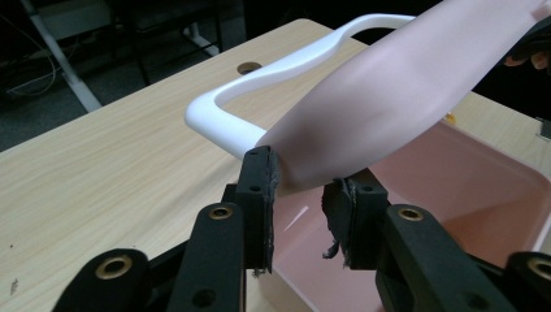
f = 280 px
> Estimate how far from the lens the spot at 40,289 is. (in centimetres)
approx. 28.7 cm
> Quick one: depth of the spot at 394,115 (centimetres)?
approx. 7.8 cm
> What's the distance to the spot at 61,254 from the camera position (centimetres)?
approx. 31.0 cm
